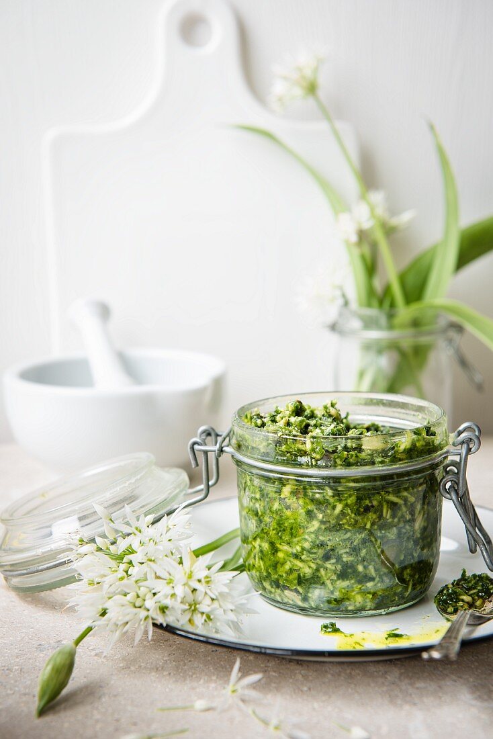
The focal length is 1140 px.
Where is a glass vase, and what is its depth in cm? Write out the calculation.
Position in the image: (395, 355)
Endpoints: (338, 342), (451, 367)
Apparent size = sqrt((451 - 338)^2 + (367 - 342)^2) = 116 px
Actual size ≈ 8.2 cm
Distance = focal length * actual size / apparent size = 1140 * 8.2 / 116 = 80.6 cm
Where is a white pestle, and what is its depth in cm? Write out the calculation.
Position in the image: (99, 344)
Endpoints: (81, 297), (116, 388)
Apparent size = sqrt((116 - 81)^2 + (388 - 297)^2) = 97 px
Actual size ≈ 6.5 cm
Distance = focal length * actual size / apparent size = 1140 * 6.5 / 97 = 76.4 cm
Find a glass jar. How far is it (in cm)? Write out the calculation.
Position in the image: (341, 506)
Endpoints: (266, 599), (426, 402)
Apparent size = sqrt((426 - 266)^2 + (599 - 402)^2) = 254 px
Actual size ≈ 11.4 cm
Distance = focal length * actual size / apparent size = 1140 * 11.4 / 254 = 51.2 cm
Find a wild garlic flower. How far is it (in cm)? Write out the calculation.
Position in the image: (154, 580)
Endpoints: (74, 562), (245, 600)
Apparent size = sqrt((245 - 74)^2 + (600 - 562)^2) = 175 px
Actual size ≈ 7.7 cm
Distance = focal length * actual size / apparent size = 1140 * 7.7 / 175 = 50.2 cm
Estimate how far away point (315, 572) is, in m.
0.511
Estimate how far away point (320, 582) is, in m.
0.512
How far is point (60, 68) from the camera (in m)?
0.819
